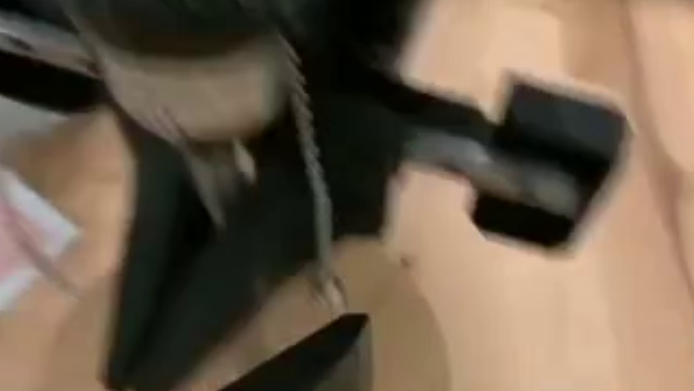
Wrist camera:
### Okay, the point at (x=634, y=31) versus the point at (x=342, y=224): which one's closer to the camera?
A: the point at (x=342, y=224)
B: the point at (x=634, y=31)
A

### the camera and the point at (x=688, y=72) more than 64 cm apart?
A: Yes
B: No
B

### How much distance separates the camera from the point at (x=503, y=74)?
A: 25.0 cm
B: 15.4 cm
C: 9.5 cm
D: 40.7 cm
D

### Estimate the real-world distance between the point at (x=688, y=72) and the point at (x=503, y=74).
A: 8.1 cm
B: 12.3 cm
B

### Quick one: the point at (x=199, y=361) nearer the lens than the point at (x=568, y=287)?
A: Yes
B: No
A

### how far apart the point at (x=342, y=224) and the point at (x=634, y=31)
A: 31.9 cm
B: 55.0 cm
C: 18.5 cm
A

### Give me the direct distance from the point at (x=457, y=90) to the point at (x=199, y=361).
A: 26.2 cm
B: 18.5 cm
A

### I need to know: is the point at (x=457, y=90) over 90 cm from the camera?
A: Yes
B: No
B

